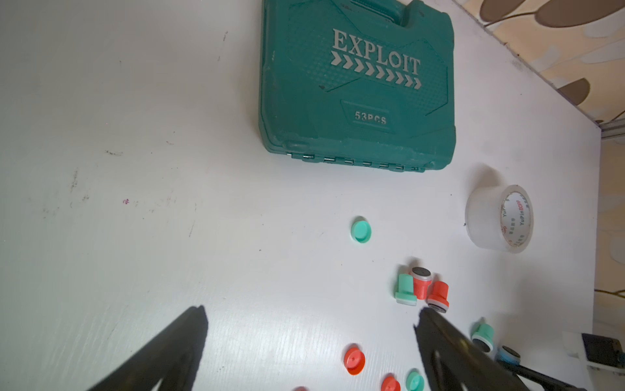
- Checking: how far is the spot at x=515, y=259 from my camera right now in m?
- around 0.404 meters
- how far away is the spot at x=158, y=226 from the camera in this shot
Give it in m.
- around 0.203 meters
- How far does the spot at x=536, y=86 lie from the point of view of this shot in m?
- around 0.459 meters
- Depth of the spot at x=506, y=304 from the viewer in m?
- around 0.389 meters
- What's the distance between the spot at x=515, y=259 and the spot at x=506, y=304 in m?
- around 0.079 meters
